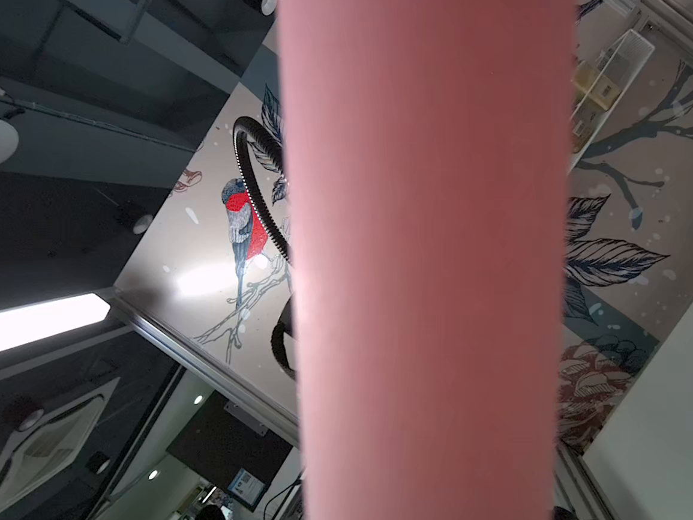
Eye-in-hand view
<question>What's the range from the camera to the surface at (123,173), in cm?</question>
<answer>The camera is 311.4 cm from the surface at (123,173).</answer>
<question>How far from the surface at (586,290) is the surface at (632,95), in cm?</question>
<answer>37.0 cm</answer>
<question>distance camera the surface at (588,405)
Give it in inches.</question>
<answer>30.1 in or so.</answer>
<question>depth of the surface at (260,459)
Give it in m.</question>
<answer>Approximately 1.012 m.</answer>
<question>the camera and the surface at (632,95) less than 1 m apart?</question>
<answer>Yes</answer>
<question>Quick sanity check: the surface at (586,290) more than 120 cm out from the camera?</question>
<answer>No</answer>
